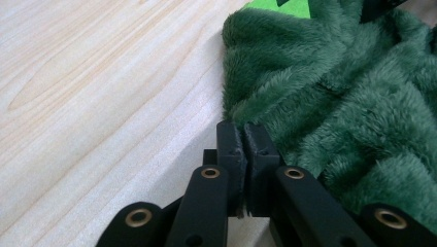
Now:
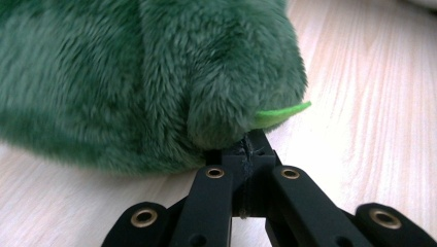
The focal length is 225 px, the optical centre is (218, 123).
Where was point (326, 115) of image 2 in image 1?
out of view
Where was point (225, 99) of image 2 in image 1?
moved
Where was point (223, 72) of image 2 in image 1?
moved
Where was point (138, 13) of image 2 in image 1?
moved
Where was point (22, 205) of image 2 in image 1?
out of view
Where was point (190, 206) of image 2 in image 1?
on the gripper
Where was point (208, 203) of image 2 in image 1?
on the gripper
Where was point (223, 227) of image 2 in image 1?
on the gripper
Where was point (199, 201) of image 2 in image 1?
on the gripper
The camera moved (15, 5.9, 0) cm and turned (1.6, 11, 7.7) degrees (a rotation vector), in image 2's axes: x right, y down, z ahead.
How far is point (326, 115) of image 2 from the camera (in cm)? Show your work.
In image 1: out of view, so can't triangulate
Estimated depth ~ 14.2 cm
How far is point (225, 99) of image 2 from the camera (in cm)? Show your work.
In image 1: it moved, so can't triangulate
Estimated depth ~ 7.0 cm
